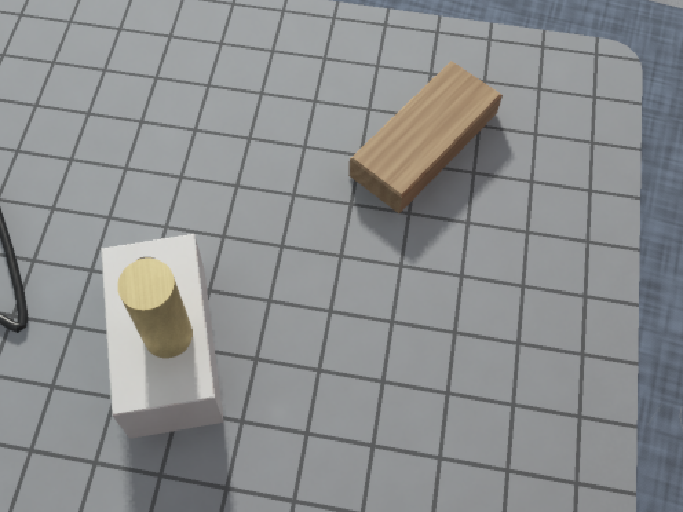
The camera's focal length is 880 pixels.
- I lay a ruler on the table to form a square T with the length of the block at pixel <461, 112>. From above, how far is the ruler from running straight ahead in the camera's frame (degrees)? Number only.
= 49
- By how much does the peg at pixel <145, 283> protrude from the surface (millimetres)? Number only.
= 48
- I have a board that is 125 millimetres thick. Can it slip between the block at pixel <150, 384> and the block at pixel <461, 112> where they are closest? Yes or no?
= no
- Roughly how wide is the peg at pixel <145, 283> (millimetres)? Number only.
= 19
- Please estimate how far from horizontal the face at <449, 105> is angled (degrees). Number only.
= 0
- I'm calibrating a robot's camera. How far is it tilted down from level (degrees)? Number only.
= 64
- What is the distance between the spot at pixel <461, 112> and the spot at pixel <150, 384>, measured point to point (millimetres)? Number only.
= 187
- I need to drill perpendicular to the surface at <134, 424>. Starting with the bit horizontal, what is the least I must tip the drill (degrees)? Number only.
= 0
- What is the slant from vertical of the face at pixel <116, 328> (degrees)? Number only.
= 90
